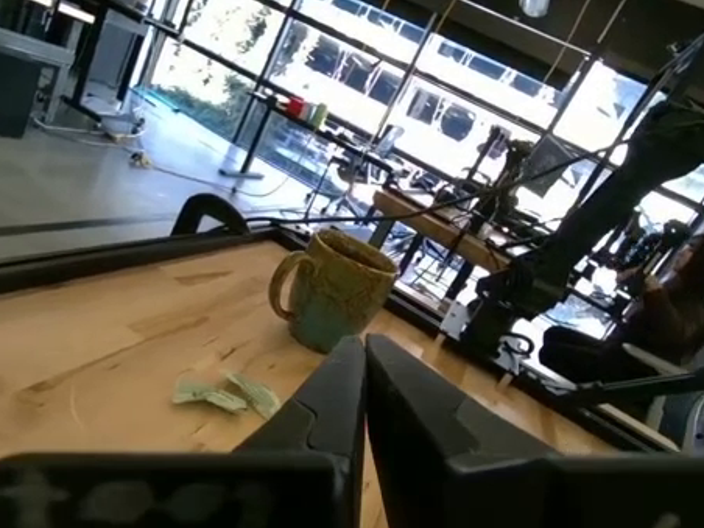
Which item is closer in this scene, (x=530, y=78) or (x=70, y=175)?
(x=70, y=175)

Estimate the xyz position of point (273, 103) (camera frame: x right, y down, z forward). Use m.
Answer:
(-0.711, -1.437, 4.504)

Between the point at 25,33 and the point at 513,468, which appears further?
the point at 25,33

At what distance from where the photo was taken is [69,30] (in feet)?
11.72

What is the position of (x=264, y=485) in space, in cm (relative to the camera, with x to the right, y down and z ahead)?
(-0.6, 1.5, 3.5)

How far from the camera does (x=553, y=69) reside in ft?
13.75

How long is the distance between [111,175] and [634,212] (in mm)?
3543

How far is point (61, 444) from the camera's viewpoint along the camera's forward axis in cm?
28.0

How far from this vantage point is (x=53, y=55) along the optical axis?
3.42m

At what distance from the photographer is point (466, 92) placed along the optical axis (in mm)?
4283

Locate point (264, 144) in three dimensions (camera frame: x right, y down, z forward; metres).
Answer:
(-0.814, -1.100, 4.608)

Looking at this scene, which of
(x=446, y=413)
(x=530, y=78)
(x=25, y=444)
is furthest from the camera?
(x=530, y=78)

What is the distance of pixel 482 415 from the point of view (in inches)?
2.76

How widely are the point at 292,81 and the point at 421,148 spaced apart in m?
1.30

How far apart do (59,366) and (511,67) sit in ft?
14.78

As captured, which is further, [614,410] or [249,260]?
[614,410]

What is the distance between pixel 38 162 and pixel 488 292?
323.2 centimetres

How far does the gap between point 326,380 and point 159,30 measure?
5.42m

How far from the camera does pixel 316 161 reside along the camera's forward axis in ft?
14.83

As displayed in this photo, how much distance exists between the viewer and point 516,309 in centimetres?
73.6

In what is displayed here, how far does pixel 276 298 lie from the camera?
49.6 cm

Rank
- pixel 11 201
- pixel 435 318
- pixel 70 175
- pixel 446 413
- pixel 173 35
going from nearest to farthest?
1. pixel 446 413
2. pixel 435 318
3. pixel 11 201
4. pixel 70 175
5. pixel 173 35

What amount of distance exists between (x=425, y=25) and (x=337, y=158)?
1323mm
